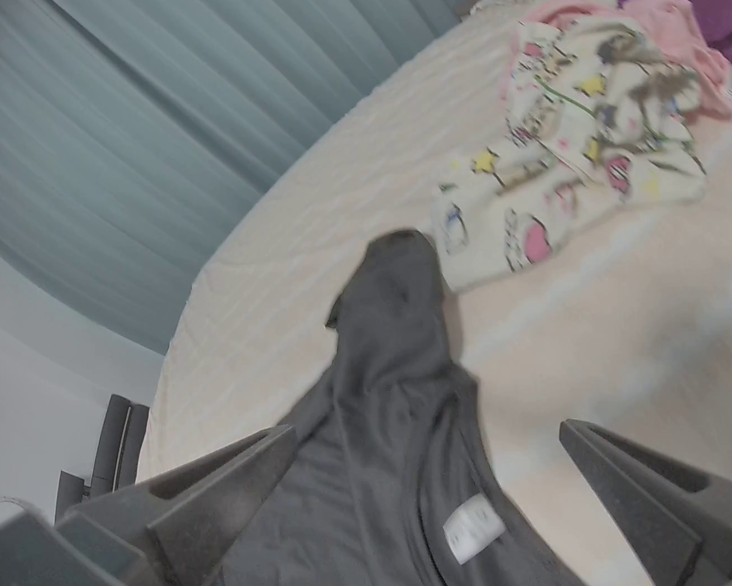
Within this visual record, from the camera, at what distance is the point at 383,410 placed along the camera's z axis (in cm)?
20.8

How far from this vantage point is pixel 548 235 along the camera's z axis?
16.4 centimetres

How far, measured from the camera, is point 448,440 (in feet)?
0.530

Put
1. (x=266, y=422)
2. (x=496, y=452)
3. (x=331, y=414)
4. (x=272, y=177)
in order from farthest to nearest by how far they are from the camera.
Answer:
1. (x=272, y=177)
2. (x=266, y=422)
3. (x=331, y=414)
4. (x=496, y=452)

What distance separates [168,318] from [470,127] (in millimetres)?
2337

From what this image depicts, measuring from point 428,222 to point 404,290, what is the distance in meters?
0.109

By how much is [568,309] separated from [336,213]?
1.308 feet

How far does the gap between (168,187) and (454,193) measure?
5.490ft

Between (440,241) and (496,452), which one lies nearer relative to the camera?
(496,452)

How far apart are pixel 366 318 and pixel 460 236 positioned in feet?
0.302

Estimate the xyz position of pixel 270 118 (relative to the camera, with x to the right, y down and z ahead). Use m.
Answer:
(-0.471, -0.796, 1.215)

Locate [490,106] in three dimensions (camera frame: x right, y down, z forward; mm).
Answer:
(161, -255, 325)

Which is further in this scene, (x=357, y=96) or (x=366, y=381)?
(x=357, y=96)

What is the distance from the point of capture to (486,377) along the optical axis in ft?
0.558

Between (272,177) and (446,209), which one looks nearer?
(446,209)

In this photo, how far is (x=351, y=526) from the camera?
0.181 metres

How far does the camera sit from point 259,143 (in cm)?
128.6

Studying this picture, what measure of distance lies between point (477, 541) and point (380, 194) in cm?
39.6

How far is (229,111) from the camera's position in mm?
1163

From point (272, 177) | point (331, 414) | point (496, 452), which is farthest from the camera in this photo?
point (272, 177)

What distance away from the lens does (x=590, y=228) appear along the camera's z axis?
159 mm

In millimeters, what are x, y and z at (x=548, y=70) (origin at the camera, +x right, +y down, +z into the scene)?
(145, -189, 172)

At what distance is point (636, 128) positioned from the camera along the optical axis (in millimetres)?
125
